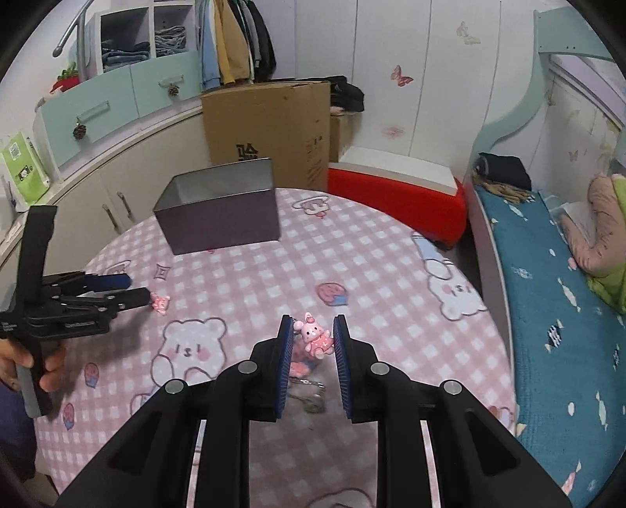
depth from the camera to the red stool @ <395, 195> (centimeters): 115.0
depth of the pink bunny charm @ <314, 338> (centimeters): 13.1
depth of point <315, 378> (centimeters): 17.4
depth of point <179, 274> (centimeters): 24.9
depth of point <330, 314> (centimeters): 21.6
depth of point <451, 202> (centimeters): 104.7
